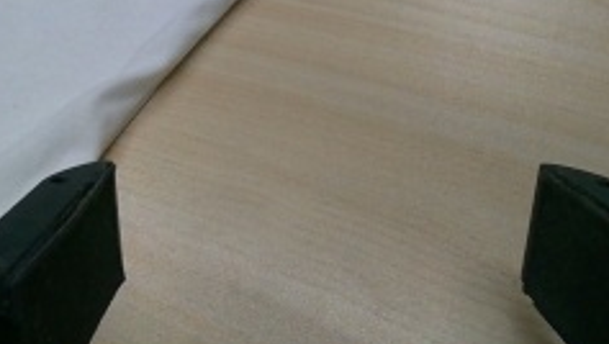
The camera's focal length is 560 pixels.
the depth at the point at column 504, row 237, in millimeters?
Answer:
121 millimeters
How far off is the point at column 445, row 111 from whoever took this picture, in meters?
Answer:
0.141 meters
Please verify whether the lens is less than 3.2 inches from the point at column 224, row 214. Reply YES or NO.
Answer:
NO
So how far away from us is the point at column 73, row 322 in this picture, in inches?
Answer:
3.0 inches
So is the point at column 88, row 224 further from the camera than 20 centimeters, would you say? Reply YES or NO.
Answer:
NO
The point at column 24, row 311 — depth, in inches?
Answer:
2.4 inches
